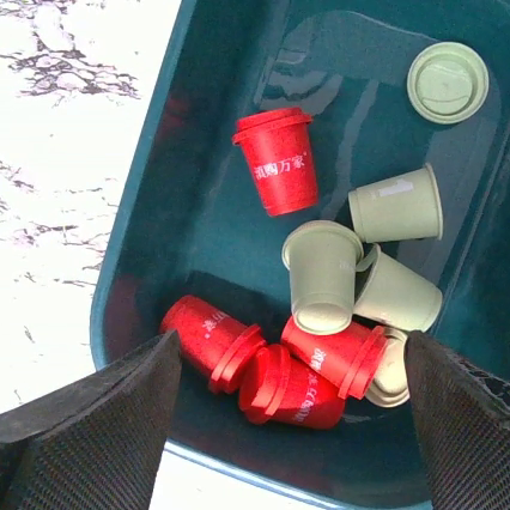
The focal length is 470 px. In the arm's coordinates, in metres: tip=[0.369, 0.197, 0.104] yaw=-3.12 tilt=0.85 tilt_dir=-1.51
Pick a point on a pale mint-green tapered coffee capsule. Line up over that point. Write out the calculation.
Pale mint-green tapered coffee capsule: pixel (322, 252)
Where the gripper would land: (293, 327)
Error right in the image ~ 0.014 m
Error up in the image ~ 0.033 m
Image right, in the arm's axes = (cos(yaw), sin(yaw)) = (cos(-3.12), sin(-3.12)) = (-1.000, -0.022)
Image up, in the arm's axes = (-sin(yaw), cos(yaw)) = (0.022, -1.000)
Move = error right * image right + error up * image up = 0.014 * (-1.000, -0.022) + 0.033 * (0.022, -1.000) = (-0.013, -0.033) m
Target = tip + move = (0.369, 0.197) + (-0.013, -0.033) = (0.356, 0.164) m
Length of the move = sqrt((-0.013)**2 + (-0.033)**2) = 0.035 m
Lined up to begin with (within 0.02 m)? 0.035 >= 0.02, so no
